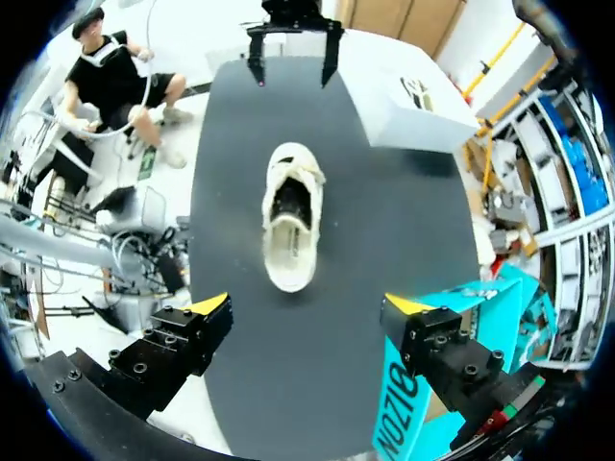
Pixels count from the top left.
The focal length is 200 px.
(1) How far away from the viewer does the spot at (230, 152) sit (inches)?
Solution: approximately 15 inches
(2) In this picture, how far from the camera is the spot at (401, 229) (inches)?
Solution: approximately 15 inches
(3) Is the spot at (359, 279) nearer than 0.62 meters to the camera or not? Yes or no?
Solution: yes
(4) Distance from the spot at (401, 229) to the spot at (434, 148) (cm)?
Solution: approximately 26 centimeters
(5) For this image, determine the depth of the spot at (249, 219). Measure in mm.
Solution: approximately 358 millimeters
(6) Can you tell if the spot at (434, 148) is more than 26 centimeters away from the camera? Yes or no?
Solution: yes
